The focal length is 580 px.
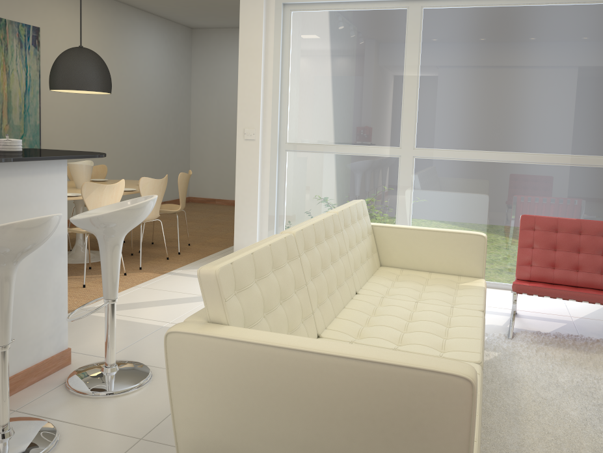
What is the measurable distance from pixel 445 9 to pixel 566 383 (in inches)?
135

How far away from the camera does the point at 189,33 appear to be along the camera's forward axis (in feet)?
33.8

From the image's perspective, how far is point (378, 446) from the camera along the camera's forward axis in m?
1.71

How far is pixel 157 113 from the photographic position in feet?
31.3

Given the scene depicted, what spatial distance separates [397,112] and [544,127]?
4.36ft

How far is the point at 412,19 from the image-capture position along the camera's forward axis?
528 centimetres

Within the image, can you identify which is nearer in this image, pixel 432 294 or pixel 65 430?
pixel 65 430

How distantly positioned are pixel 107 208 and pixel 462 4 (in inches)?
146

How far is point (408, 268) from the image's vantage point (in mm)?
4100

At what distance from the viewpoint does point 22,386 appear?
3.07 m

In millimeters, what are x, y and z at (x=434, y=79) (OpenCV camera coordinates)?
(1244, -1375, 5306)

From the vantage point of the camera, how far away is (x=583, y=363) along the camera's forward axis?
364cm

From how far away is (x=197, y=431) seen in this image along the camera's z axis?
6.22ft

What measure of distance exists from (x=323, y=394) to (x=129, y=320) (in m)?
2.77

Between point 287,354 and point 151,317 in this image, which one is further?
point 151,317

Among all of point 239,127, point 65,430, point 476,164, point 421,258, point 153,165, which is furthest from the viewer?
point 153,165

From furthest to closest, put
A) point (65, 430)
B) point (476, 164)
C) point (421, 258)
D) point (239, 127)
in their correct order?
point (239, 127), point (476, 164), point (421, 258), point (65, 430)

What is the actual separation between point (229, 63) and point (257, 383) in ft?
30.0

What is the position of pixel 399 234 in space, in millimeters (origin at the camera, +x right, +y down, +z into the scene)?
(693, 57, 4086)

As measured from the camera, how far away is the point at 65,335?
3.35m

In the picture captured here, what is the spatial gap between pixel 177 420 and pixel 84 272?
3409 mm

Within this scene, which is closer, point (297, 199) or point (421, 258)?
point (421, 258)

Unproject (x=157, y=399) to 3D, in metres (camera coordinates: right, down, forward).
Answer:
(-0.73, 0.88, 3.01)
